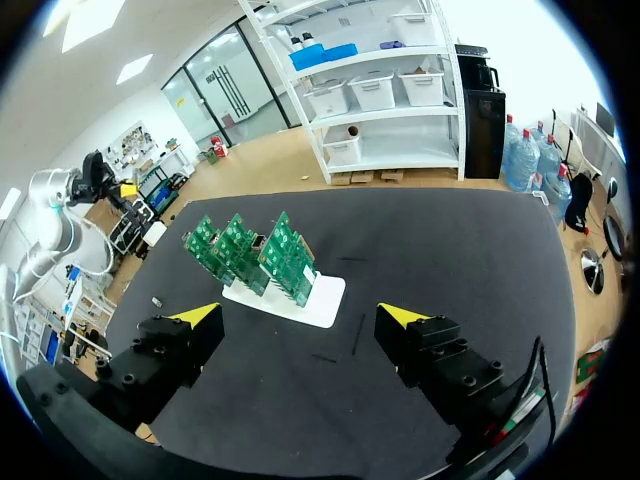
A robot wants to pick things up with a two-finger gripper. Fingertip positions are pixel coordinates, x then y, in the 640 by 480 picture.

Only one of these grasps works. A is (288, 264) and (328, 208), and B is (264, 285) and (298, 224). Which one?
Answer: B

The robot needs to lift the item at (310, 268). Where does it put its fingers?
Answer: [[268, 283], [296, 226]]

